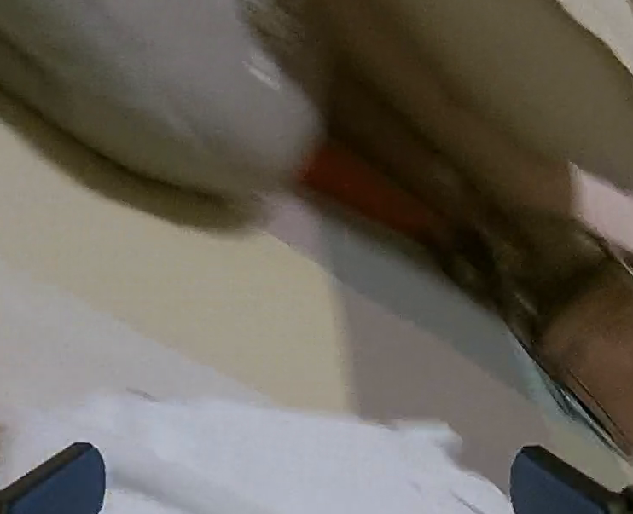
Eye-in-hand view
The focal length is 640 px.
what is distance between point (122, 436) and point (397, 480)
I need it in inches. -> Roughly 5.2 inches in a straight line.
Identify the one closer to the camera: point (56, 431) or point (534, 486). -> Point (534, 486), by the look of it.
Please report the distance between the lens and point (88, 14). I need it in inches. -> Around 9.7 inches.
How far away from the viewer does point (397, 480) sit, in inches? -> The camera is 10.4 inches from point (397, 480).
